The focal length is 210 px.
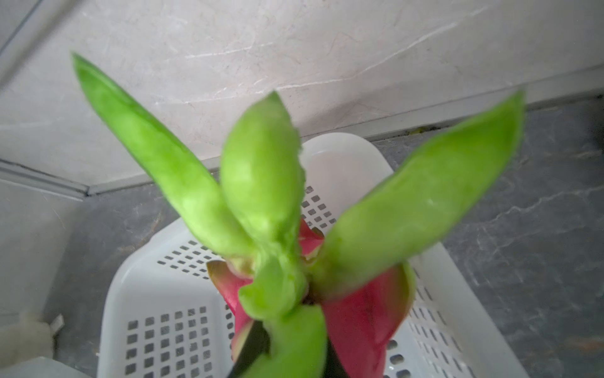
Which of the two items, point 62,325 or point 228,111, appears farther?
point 62,325

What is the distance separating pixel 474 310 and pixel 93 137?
0.49 metres

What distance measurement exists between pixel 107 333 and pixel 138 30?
0.829ft

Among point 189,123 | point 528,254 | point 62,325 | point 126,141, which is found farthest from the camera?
point 62,325

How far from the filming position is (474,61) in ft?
0.60

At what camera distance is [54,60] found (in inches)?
8.31

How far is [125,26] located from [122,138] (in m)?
0.18

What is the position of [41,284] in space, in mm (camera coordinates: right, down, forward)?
(-594, 212, 503)

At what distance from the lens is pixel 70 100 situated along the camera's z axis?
0.871 ft

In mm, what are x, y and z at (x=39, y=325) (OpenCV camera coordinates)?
(-488, 247, 410)

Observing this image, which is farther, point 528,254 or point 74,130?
point 74,130

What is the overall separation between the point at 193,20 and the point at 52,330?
59.3 centimetres

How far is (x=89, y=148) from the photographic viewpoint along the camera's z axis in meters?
0.38

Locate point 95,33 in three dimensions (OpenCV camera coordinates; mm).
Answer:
(-169, -126, 183)

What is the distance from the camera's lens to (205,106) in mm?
255

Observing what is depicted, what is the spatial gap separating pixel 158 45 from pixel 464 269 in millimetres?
317

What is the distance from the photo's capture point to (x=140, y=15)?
0.17m

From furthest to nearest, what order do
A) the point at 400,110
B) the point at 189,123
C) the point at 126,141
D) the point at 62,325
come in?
1. the point at 62,325
2. the point at 189,123
3. the point at 400,110
4. the point at 126,141

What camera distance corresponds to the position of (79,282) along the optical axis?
16.84 inches

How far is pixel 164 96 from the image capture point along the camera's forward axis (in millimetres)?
246

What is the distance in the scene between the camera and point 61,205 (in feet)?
1.81

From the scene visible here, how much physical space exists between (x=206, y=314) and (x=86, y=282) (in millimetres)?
350
